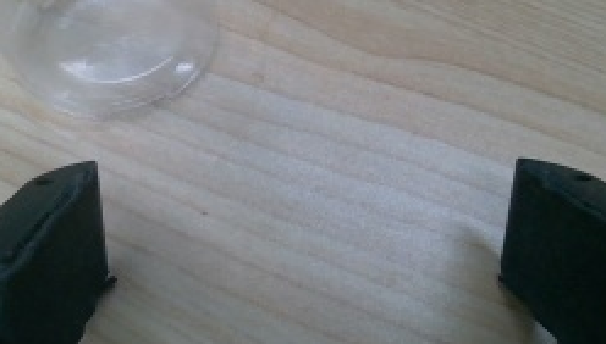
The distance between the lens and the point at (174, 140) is 11.5 centimetres.
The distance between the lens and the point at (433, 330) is 10.1 centimetres.
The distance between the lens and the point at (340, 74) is 12.7 centimetres.
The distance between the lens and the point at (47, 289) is 6.5 centimetres.
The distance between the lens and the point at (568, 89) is 12.9 centimetres.
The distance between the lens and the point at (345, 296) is 10.2 centimetres.
